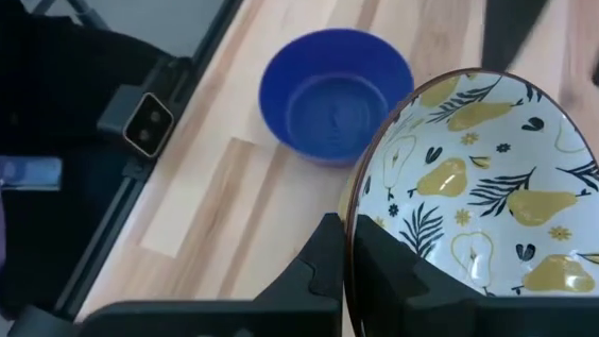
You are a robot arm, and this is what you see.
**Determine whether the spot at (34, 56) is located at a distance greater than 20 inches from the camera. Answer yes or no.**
yes

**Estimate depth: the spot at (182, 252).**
10.3 inches

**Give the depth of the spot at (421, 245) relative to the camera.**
5.5 inches

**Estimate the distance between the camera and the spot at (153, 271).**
10.1 inches

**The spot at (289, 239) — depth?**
10.2 inches

